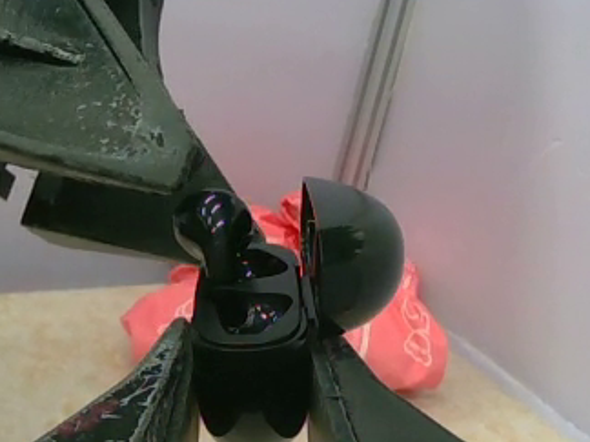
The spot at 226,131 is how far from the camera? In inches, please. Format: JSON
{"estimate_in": 33.0}
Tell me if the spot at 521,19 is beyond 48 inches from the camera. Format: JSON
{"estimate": false}
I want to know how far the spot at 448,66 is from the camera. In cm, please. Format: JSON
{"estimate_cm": 83.3}
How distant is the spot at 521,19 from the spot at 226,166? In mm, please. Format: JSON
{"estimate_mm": 365}
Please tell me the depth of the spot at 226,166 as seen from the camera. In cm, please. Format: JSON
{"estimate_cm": 85.7}
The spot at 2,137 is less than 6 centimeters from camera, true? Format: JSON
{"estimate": false}
